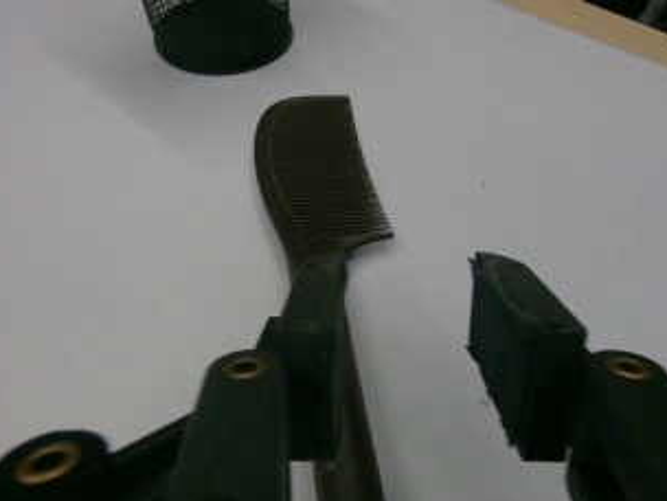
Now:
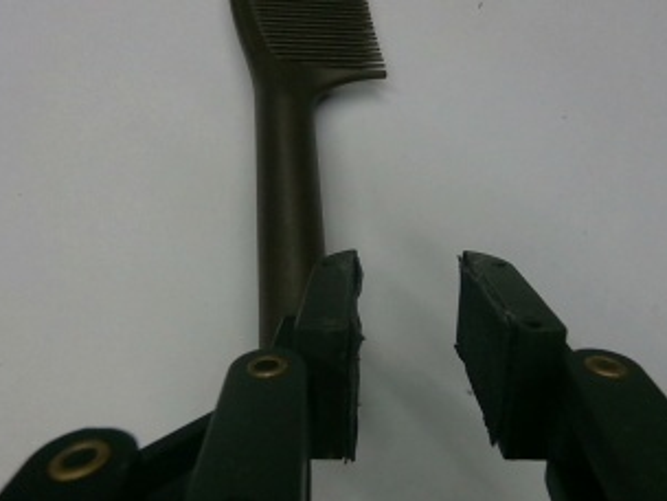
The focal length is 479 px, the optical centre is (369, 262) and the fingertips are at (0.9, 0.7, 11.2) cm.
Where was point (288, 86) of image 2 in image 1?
[316, 251]
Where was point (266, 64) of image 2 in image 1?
[295, 238]
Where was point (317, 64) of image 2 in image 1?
[336, 233]
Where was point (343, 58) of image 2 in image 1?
[356, 225]
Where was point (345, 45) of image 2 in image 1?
[356, 214]
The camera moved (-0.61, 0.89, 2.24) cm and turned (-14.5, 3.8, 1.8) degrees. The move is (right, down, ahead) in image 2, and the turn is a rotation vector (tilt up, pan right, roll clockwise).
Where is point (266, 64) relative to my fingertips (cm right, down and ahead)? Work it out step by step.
In image 1: (295, 238)
Lens distortion: small
Corrected for the turn = (295, 238) rotated by (14.5, -3.8, -1.8) degrees = (255, 114)
Shift in y = 114 − 64 = 50 px
Pixels from centre = 114 − 262 = -148 px
Depth = (focal length × move down − pixels from centre × move ahead) / shift = (479 × 0.89 − (-148) × 2.24) / 50 = (426.31 − (-331.52)) / 50 = 757.83 / 50 = 15.2 cm
Right of the camera = (x − centre x) × depth / focal length = (266 − 369) × 15.2 / 479 = -3.3 cm
Down from the camera = (y − centre y) × depth / focal length = (64 − 262) × 15.2 / 479 = -6.3 cm
From the fingertips = (right, down, depth) − fingertips = (-3.3, -6.3, 15.2) − (0.9, 0.7, 11.2) = (-4.2, -7.0, 4.0) cm
If I closed now, would that point be between the fingertips? no
